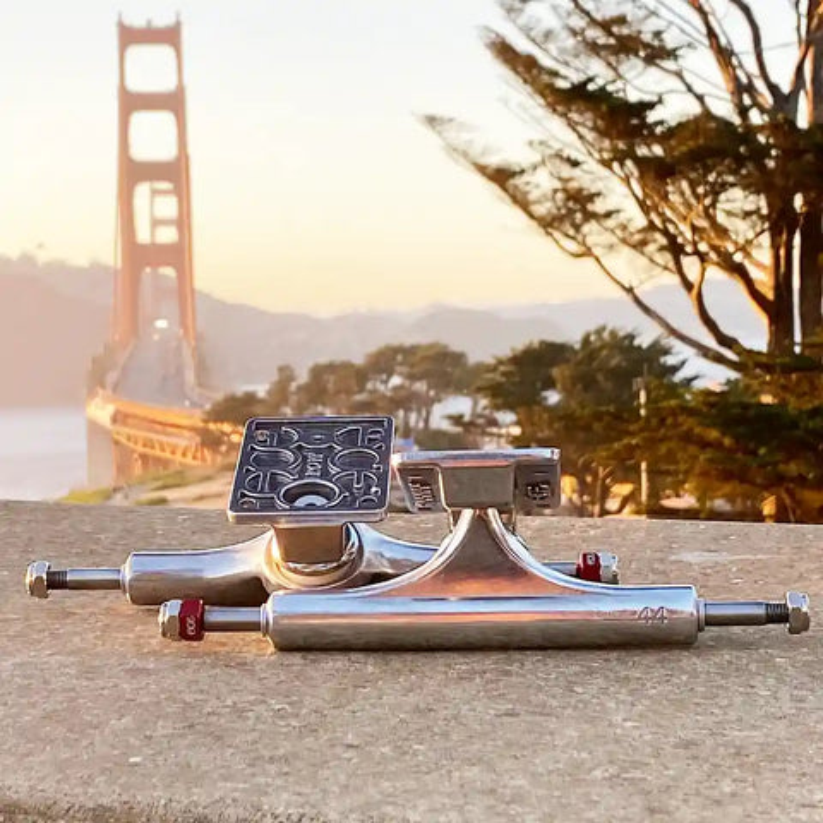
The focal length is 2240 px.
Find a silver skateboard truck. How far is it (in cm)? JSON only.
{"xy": [484, 583], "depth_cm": 72.6}
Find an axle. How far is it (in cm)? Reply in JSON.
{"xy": [487, 618], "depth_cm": 72.4}
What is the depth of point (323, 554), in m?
0.747
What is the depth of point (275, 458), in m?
0.745
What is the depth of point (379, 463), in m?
0.738
